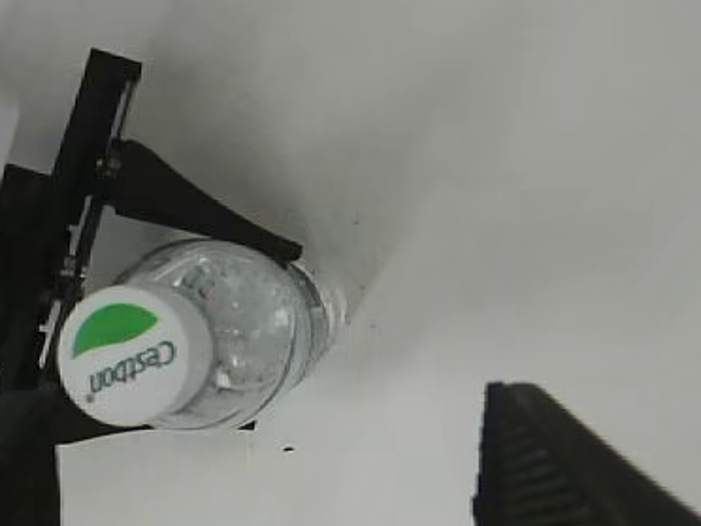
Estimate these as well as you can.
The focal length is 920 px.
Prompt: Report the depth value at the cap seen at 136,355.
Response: Approximately 7.9 in.

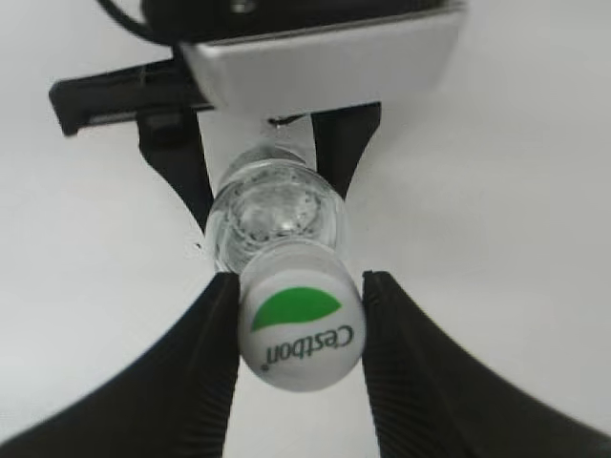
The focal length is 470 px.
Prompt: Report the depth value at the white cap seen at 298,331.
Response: Approximately 4.2 in.

